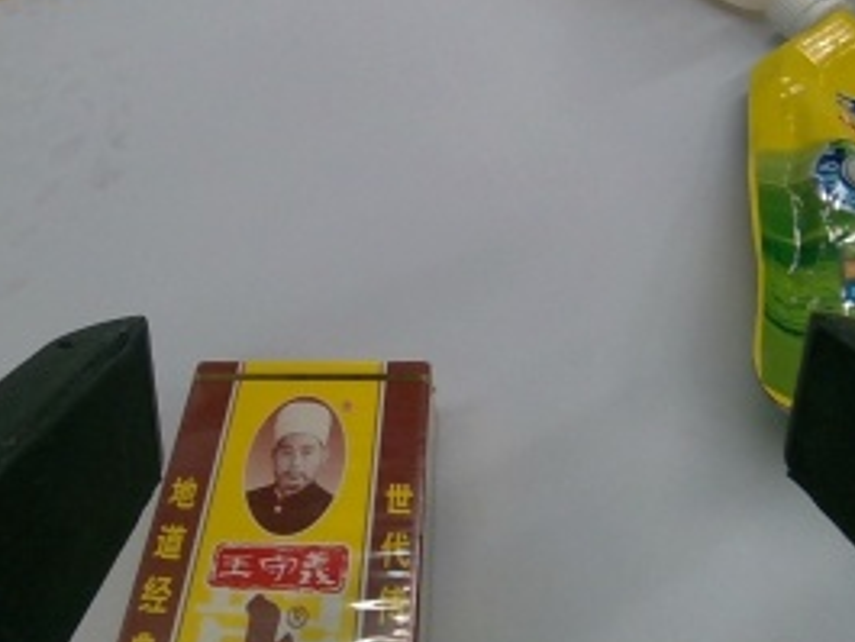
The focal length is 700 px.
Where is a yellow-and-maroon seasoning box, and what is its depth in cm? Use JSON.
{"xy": [275, 591], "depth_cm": 13.8}
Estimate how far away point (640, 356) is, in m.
0.190
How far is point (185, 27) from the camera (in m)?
0.327
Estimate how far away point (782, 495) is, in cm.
16.2
